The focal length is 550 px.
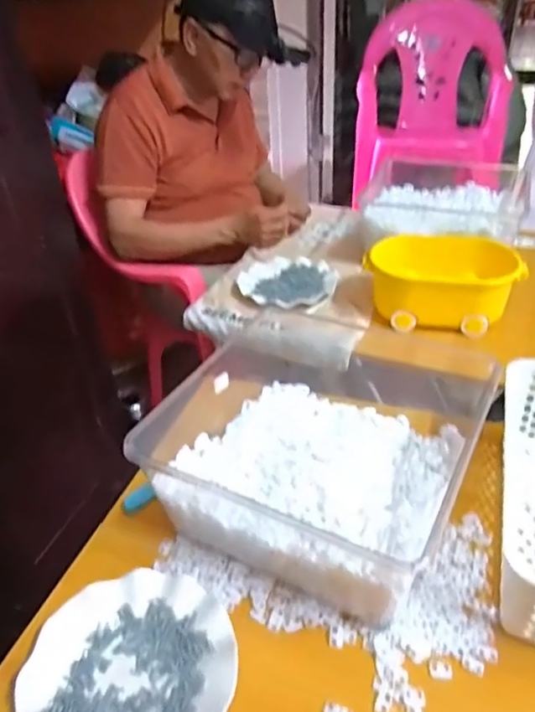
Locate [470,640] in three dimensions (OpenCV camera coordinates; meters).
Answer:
(0.183, 0.257, 0.497)

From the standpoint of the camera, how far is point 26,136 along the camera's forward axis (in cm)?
78.7

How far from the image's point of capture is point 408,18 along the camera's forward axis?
235.2cm

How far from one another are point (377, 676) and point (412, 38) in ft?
8.438

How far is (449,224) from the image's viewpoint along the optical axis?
1.069 m

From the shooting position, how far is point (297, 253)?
117.7 centimetres

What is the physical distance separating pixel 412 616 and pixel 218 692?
7.44 inches

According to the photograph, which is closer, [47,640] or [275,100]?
[47,640]

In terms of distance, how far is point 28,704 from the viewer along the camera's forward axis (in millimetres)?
459

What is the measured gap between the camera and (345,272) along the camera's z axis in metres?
1.056

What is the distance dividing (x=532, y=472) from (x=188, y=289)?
28.83 inches

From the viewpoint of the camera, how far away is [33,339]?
0.888 meters

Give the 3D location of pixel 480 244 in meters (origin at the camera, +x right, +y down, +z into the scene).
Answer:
(0.349, -0.184, 0.904)

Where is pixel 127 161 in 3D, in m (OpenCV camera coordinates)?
(-0.293, -0.409, 1.156)

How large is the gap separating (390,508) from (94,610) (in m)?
0.303

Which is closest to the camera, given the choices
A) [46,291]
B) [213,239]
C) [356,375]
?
[46,291]

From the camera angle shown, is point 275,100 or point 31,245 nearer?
point 31,245

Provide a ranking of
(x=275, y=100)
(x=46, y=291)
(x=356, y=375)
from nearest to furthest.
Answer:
(x=46, y=291)
(x=356, y=375)
(x=275, y=100)

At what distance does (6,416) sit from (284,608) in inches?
22.89

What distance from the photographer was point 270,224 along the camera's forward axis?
112.7 centimetres

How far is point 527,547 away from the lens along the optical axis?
57.4 cm

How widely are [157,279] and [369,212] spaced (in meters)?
0.456

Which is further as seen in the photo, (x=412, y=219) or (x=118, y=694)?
(x=412, y=219)
